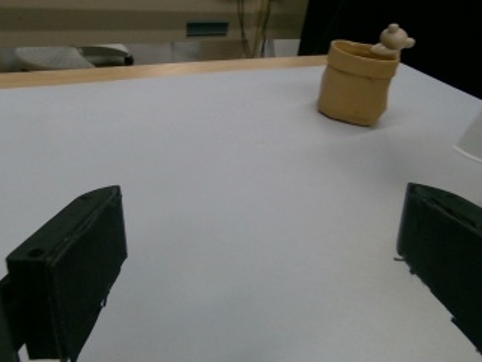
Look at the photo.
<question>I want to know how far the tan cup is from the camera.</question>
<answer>It's 34.7 centimeters away.</answer>
